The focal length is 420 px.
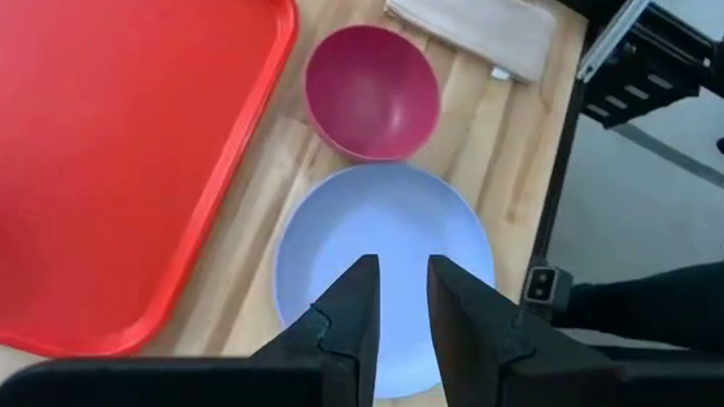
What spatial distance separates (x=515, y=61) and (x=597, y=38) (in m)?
0.162

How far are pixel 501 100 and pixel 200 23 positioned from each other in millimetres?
387

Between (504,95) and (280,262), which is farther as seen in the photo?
(504,95)

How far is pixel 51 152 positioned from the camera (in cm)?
41.2

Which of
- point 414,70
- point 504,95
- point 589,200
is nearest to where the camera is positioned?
point 414,70

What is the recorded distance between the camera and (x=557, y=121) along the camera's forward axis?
587mm

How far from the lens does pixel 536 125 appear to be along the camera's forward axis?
22.68 inches

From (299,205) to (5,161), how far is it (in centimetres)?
27.8

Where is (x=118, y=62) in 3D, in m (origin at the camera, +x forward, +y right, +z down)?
(0.442, -0.255, -0.148)

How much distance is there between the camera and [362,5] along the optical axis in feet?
1.749

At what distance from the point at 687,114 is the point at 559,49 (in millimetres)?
1729

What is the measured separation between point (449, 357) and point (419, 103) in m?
0.414

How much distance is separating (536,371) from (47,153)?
1.608ft

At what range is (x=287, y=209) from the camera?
470mm

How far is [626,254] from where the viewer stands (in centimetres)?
163.7

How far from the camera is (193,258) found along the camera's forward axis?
42.3 cm

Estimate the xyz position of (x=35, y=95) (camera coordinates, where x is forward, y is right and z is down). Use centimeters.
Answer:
(41.7, -32.2, -10.7)

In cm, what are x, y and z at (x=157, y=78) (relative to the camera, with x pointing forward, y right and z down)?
(45.0, -21.8, -13.4)

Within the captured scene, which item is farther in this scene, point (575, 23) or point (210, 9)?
point (575, 23)

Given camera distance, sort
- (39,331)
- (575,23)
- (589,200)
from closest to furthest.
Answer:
(39,331)
(575,23)
(589,200)

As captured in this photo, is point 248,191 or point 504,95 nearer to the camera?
point 248,191

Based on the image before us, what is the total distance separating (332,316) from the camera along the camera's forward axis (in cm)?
7.2

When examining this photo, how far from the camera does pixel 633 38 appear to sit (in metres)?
0.644
